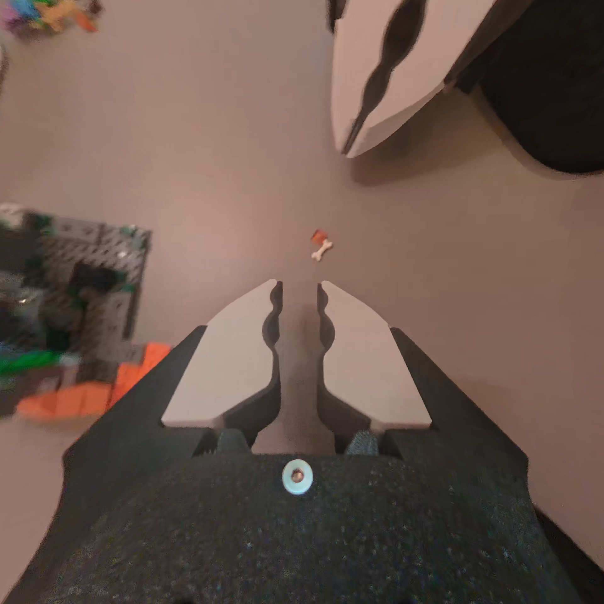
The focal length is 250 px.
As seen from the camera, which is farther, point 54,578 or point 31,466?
point 31,466

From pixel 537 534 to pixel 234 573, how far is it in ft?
0.17

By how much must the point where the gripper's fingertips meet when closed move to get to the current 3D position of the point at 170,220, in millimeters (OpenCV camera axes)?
(-95, -50, 41)

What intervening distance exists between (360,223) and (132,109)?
0.19 m

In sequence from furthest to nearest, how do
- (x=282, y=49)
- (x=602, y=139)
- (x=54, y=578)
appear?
(x=282, y=49) > (x=602, y=139) > (x=54, y=578)

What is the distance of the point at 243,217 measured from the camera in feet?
0.60

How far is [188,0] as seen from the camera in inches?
7.78

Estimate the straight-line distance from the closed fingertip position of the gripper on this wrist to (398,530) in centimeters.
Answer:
11.3

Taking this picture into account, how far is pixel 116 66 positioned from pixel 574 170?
0.34m

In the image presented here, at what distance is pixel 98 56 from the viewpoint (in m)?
0.20

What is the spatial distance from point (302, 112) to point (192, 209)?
0.11 metres

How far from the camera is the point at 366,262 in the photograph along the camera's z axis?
0.577 ft

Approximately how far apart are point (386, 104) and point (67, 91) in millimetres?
242

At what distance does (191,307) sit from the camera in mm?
179

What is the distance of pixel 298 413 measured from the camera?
6.70 inches

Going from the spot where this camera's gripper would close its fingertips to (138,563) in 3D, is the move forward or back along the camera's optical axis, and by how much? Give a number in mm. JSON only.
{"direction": "back", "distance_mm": 105}

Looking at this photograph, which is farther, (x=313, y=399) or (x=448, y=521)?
(x=313, y=399)

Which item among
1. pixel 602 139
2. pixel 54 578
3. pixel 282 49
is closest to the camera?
pixel 54 578

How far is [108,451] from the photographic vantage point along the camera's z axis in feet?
0.18

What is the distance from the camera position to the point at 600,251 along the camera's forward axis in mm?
168

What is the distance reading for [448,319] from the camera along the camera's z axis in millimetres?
170

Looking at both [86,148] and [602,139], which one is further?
[86,148]

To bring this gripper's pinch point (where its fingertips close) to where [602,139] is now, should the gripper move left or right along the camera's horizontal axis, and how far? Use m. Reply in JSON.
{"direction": "right", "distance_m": 0.188}

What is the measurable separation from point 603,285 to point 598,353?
4.4 centimetres

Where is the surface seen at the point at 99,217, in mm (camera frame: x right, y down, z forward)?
(-150, -62, 188)

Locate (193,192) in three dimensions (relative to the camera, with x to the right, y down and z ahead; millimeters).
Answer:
(-79, -80, 186)

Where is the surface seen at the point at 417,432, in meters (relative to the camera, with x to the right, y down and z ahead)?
(0.028, 0.032, 0.062)
